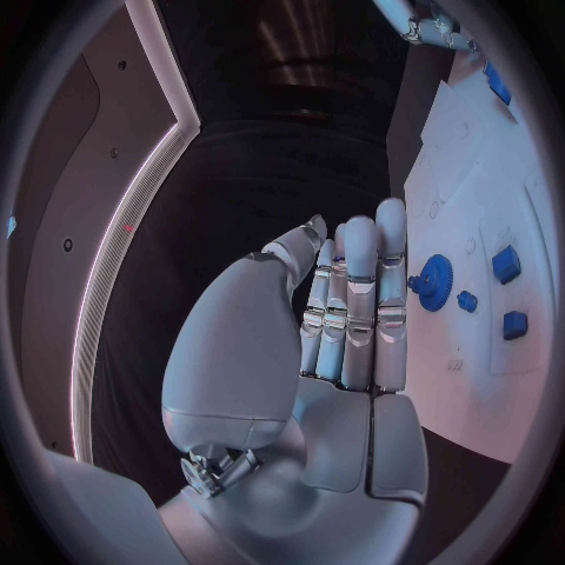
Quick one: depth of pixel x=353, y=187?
roughly 72.8 centimetres
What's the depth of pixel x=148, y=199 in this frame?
roughly 104.8 centimetres
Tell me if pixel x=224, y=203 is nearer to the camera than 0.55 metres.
no
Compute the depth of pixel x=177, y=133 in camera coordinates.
roughly 112.3 centimetres
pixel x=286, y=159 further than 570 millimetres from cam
yes
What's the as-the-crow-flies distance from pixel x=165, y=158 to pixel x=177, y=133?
roughly 25.6 centimetres
